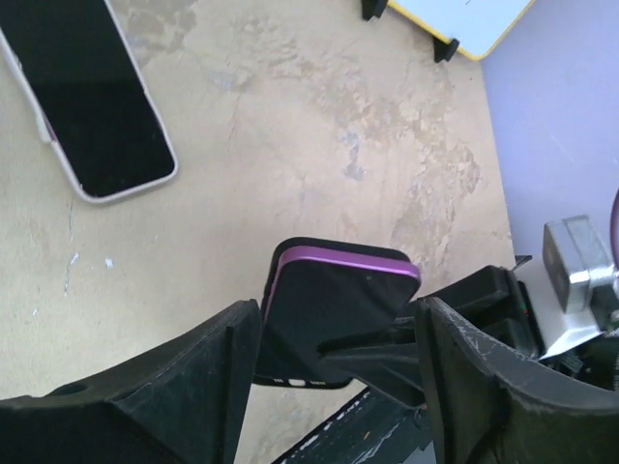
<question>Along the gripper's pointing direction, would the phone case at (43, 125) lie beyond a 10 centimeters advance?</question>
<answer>Yes</answer>
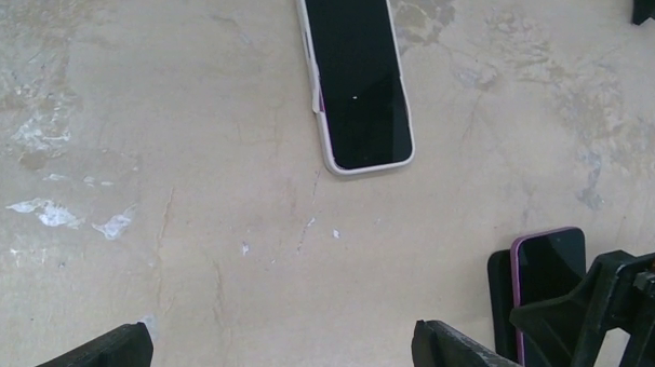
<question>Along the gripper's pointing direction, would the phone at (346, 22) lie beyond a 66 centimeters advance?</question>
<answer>No</answer>
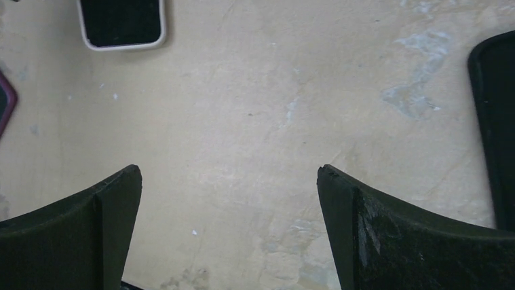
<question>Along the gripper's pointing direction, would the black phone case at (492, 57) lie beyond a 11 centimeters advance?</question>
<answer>No</answer>
